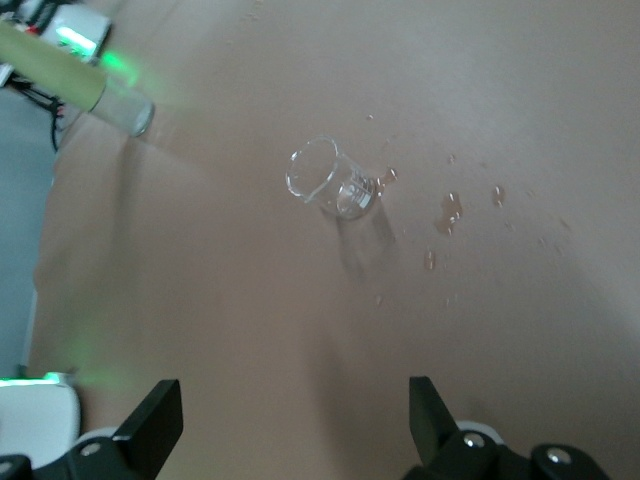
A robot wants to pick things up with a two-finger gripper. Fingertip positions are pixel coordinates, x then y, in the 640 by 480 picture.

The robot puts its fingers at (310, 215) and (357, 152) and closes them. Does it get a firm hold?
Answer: Yes

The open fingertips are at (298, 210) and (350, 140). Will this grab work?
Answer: Yes

